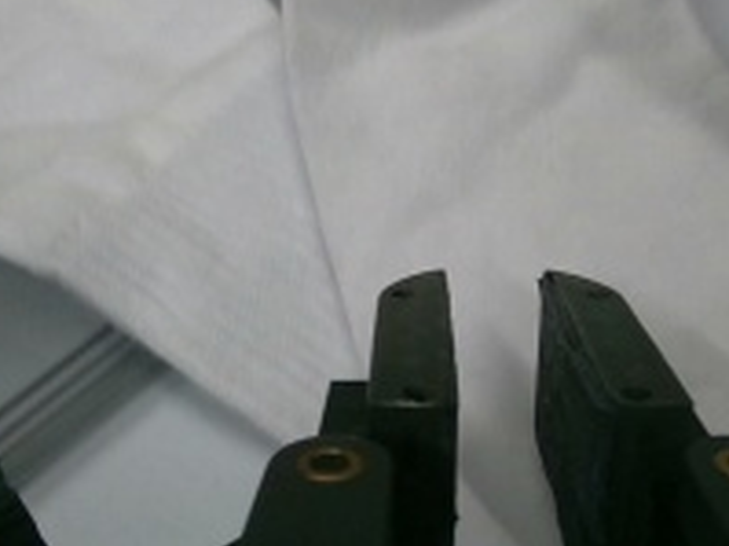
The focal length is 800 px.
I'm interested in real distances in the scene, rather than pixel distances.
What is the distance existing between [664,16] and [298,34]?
0.072m

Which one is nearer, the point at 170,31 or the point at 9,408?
the point at 9,408

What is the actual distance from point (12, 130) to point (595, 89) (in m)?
0.121

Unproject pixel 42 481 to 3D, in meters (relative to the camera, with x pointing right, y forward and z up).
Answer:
(-0.054, 0.137, -0.035)

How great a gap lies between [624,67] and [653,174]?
29 mm

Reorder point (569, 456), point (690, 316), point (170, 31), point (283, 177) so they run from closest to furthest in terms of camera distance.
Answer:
1. point (569, 456)
2. point (690, 316)
3. point (283, 177)
4. point (170, 31)

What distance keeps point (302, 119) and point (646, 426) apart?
0.095 m

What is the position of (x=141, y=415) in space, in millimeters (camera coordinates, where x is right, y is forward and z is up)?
(-38, 140, -25)

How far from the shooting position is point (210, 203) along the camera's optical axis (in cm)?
14.3

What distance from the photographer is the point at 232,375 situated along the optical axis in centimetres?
12.3

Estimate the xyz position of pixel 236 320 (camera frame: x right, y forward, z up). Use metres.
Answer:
(-0.020, 0.127, -0.008)

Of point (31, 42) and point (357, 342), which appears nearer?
point (357, 342)

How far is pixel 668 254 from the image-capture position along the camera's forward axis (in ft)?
0.380

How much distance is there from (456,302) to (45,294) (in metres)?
0.084

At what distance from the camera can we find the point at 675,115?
0.137 m

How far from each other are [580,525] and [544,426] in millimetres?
17

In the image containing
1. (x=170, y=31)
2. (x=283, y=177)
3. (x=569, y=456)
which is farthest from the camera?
(x=170, y=31)

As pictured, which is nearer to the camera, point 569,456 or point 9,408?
point 569,456

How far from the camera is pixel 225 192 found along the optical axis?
0.145m

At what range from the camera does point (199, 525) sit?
0.127 metres

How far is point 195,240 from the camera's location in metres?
0.138

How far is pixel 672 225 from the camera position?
0.119 metres

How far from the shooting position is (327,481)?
6.6cm
